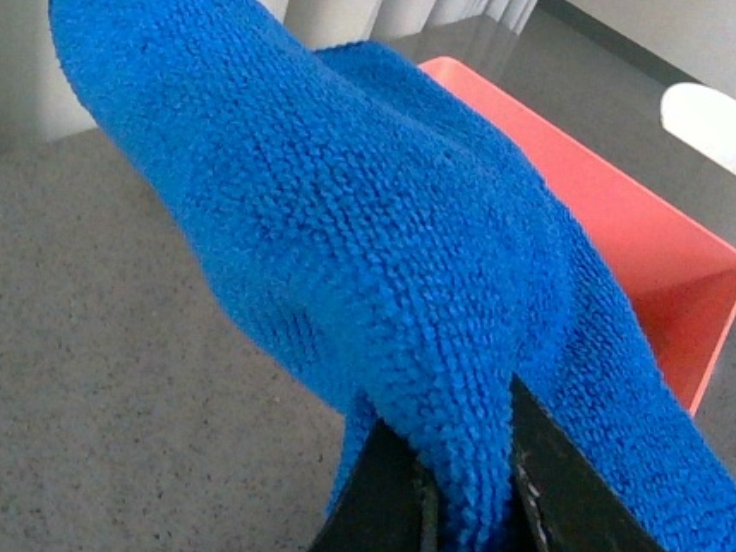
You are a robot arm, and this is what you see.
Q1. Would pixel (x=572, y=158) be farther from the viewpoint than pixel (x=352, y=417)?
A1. Yes.

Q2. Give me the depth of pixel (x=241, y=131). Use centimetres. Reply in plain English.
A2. Pixel (x=241, y=131) has a depth from the camera of 10.2 cm.

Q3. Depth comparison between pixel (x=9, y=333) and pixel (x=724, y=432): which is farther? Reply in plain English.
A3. Of the two, pixel (x=9, y=333) and pixel (x=724, y=432), the farther is pixel (x=724, y=432).

